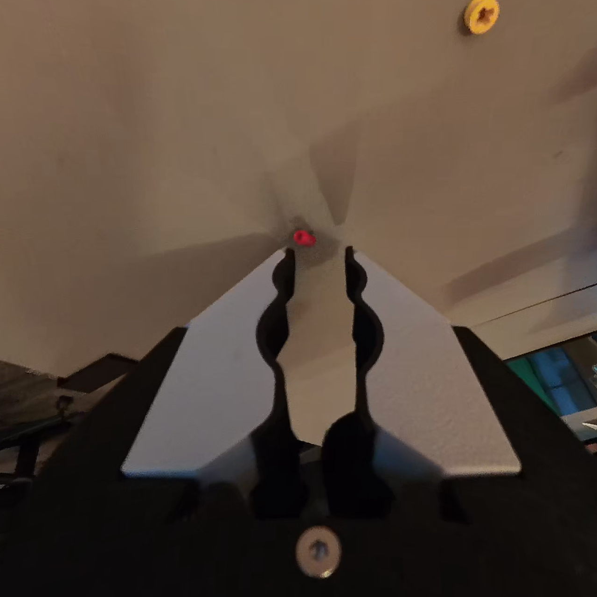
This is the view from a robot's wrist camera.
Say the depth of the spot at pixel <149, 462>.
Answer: 67 mm
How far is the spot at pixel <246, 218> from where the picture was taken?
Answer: 140 mm
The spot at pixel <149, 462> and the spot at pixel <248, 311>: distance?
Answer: 44 mm
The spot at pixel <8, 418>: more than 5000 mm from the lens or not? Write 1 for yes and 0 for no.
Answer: 0
